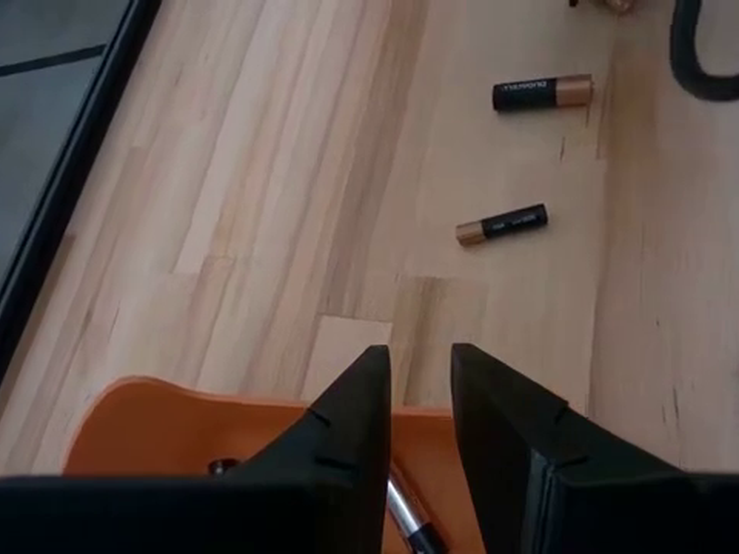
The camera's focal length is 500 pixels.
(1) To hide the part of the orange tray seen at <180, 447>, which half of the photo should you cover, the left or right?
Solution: left
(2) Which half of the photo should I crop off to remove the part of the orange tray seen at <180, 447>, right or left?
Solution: left
